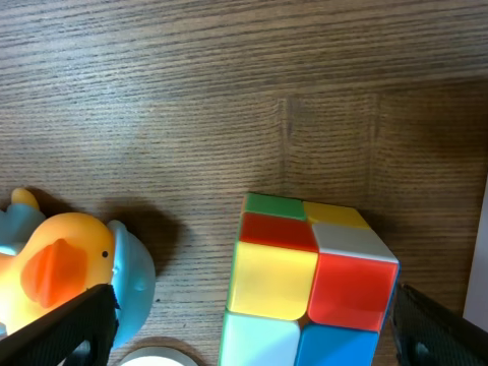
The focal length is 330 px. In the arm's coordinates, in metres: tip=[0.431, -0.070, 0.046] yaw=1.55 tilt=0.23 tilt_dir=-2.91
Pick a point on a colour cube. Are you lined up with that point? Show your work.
Colour cube: at (317, 265)
Where the gripper would land: (253, 286)
Error right in the image: about 0.019 m
Error up in the image: about 0.008 m
Image right, in the arm's axes = (cos(yaw), sin(yaw)) = (cos(1.55), sin(1.55)) = (0.021, 1.000)
Image up, in the arm's axes = (-sin(yaw), cos(yaw)) = (-1.000, 0.021)
Move = error right * image right + error up * image up = 0.019 * (0.021, 1.000) + 0.008 * (-1.000, 0.021) = (-0.008, 0.019) m
New position = tip + move = (0.431, -0.070) + (-0.008, 0.019) = (0.423, -0.051) m
Distance to move = sqrt((-0.008)^2 + 0.019^2) = 0.021 m
Lined up (within 0.02 m)? 0.021 >= 0.02, so no
